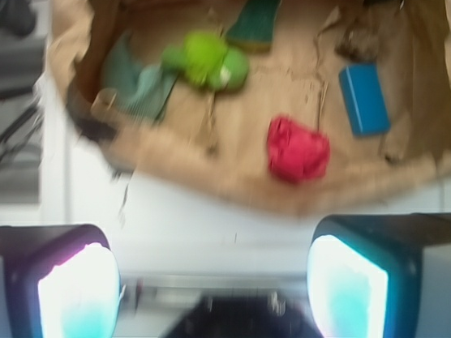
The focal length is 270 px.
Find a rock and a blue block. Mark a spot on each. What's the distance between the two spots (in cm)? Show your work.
Rock: pixel (358, 41), depth ≈ 21.8 cm
Blue block: pixel (362, 99), depth ≈ 22.8 cm
Offset across the image ≈ 4.8 cm
Depth offset = 22.8 - 21.8 = 1.0 cm
Distance = sqrt(offset across the image^2 + depth offset^2) = sqrt(4.8^2 + 1.0^2) = 4.9 cm
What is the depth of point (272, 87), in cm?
24.8
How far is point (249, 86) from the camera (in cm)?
25.0
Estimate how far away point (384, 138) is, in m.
0.230
